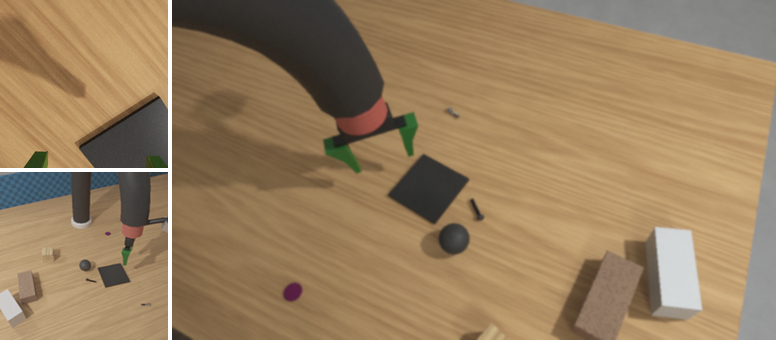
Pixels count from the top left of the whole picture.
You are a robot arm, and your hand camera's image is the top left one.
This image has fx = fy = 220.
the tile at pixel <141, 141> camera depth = 192 millimeters.
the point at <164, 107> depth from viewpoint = 183 millimeters.
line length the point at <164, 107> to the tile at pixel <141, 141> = 36 millimeters.
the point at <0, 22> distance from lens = 171 millimeters.
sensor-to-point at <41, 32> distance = 172 millimeters.
